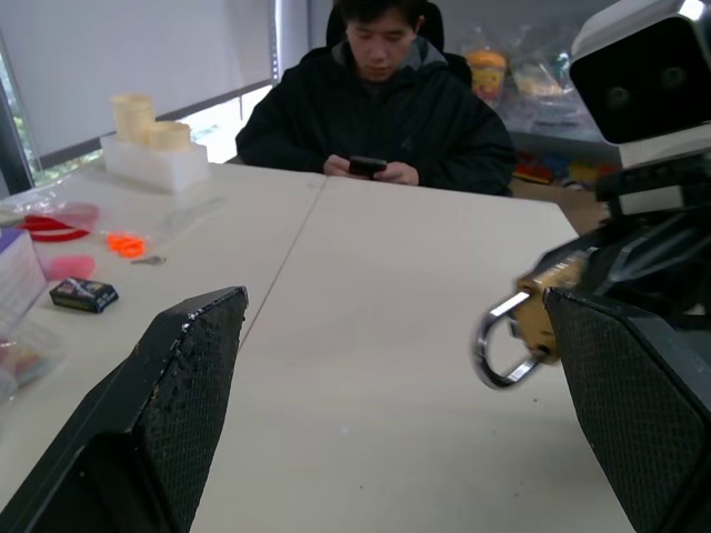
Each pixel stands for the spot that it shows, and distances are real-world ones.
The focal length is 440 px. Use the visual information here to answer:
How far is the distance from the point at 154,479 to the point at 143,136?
24.56 inches

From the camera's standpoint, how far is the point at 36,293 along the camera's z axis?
1.253 ft

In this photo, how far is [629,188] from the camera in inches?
6.38

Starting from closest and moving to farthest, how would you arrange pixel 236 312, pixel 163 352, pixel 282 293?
pixel 163 352 → pixel 236 312 → pixel 282 293

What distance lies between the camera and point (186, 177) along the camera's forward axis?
24.40 inches

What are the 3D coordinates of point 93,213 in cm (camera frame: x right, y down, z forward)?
(-32.5, -6.9, 54.1)

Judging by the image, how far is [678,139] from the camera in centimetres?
15.2

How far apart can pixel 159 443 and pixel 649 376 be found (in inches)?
2.91

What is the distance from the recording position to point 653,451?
0.066 metres

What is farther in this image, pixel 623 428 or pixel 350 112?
pixel 350 112

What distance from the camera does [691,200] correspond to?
5.70 inches

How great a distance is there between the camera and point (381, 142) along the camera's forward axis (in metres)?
0.988

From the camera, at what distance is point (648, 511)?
0.219 feet

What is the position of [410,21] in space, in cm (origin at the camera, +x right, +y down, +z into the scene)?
(11.7, -53.1, 93.1)

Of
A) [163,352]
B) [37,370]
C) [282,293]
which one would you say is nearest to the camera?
[163,352]

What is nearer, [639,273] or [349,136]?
[639,273]

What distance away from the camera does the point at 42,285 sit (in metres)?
0.395

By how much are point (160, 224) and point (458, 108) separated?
724 millimetres

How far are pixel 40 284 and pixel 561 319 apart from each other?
442mm

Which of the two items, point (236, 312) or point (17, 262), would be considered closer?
point (236, 312)

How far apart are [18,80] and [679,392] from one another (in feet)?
3.326

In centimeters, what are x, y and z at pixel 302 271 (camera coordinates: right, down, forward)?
(-5.7, 0.3, 47.1)
